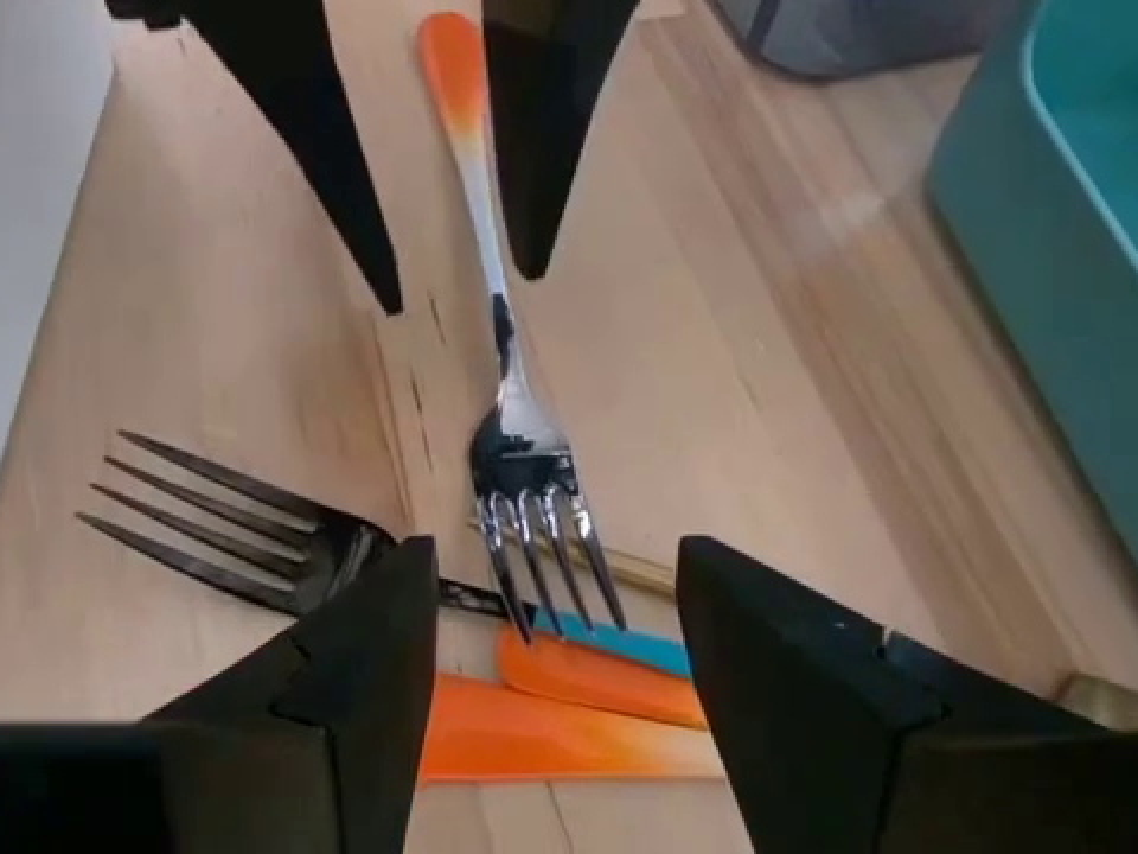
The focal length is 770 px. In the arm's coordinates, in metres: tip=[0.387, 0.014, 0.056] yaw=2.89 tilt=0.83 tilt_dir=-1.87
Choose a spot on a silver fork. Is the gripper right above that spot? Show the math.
Silver fork: pixel (527, 482)
Spot straight below the gripper: (534, 652)
Offset right in the image ~ -0.001 m
Offset up in the image ~ 0.039 m
Image right, in the arm's axes = (cos(yaw), sin(yaw)) = (cos(2.89), sin(2.89)) = (-0.969, 0.249)
Image up, in the arm's axes = (-sin(yaw), cos(yaw)) = (-0.249, -0.969)
Move = offset right * image right + offset up * image up = -0.001 * (-0.969, 0.249) + 0.039 * (-0.249, -0.969) = (-0.009, -0.038) m
Goal = tip + move = (0.387, 0.014) + (-0.009, -0.038) = (0.378, -0.024) m
Length of the move = sqrt((-0.009)**2 + (-0.038)**2) = 0.039 m
Lined up (within 0.02 m)? 0.039 >= 0.02, so no
